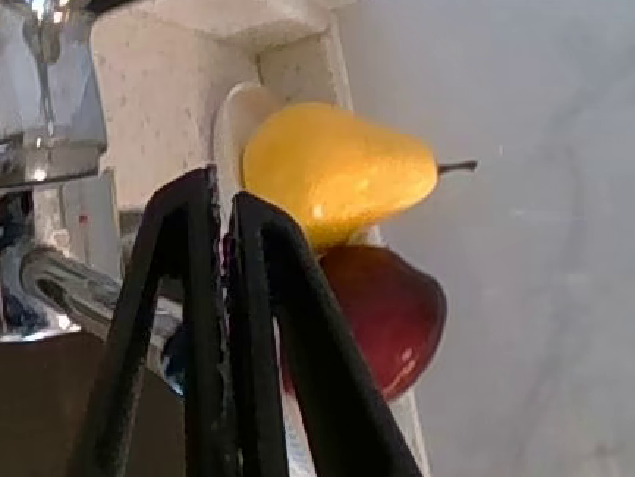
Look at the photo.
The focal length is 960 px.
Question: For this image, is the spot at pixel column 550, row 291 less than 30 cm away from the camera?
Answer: nope

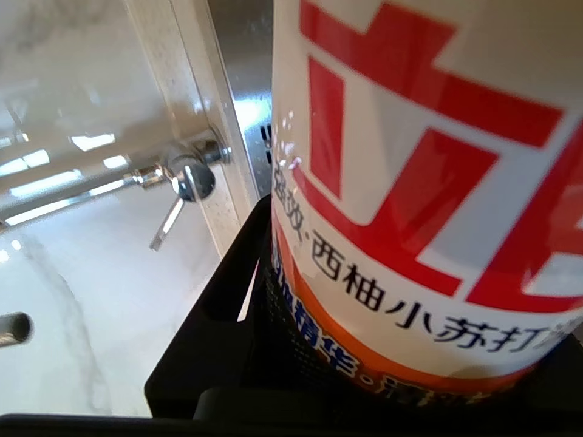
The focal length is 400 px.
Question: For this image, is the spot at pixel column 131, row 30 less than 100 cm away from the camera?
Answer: yep

